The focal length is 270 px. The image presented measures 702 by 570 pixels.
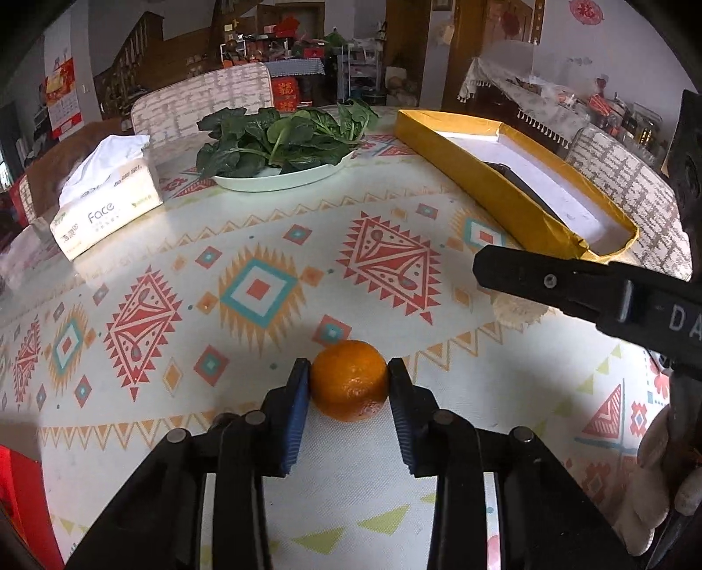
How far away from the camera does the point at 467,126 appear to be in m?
0.36

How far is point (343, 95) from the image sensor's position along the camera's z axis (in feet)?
9.60

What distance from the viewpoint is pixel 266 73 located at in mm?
534

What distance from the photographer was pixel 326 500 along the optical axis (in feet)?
0.31

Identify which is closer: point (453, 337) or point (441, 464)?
point (441, 464)

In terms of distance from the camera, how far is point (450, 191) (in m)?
0.25

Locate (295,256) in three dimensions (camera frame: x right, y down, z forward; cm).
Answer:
(-3.8, -2.7, 18.3)

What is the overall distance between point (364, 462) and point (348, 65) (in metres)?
3.98

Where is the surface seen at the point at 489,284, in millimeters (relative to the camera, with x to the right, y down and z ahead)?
(58, -5, 101)

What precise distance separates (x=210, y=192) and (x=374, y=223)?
176 millimetres

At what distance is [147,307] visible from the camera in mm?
152

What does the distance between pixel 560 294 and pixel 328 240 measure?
0.511ft

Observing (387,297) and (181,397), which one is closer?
(181,397)

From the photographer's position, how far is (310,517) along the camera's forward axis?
0.289 ft

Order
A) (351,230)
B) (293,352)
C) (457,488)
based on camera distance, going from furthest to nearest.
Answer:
(351,230)
(293,352)
(457,488)

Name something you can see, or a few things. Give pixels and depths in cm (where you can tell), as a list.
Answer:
- patterned tablecloth (263,246): 19.0 cm
- tissue box (105,193)
- orange tangerine (350,380): 10.1 cm
- red tray (22,496)

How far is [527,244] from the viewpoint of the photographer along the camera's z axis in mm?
193

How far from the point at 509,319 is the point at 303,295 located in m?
0.12
